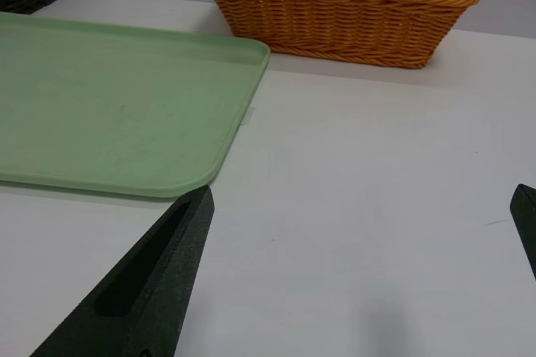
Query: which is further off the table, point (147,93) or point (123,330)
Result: Point (123,330).
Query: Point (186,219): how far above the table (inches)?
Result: Approximately 4 in.
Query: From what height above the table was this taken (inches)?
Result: Approximately 7 in.
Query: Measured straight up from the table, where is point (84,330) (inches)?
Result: Approximately 5 in.
